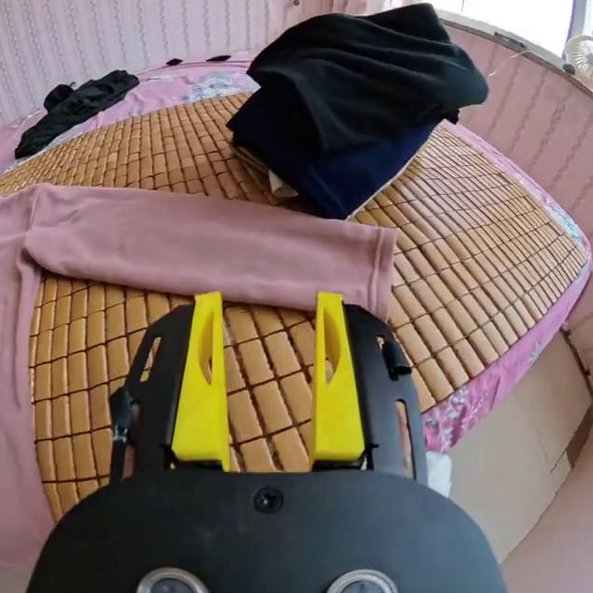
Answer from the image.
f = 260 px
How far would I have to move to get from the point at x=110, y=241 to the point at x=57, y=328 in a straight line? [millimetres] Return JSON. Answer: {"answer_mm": 123}
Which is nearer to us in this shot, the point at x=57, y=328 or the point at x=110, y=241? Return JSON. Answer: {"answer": "point at x=57, y=328"}
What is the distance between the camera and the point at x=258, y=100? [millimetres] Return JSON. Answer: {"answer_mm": 282}
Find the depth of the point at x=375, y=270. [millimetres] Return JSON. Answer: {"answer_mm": 265}
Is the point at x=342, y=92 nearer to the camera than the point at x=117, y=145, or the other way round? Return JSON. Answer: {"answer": "point at x=342, y=92"}
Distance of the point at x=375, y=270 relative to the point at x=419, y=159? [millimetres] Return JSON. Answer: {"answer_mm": 317}
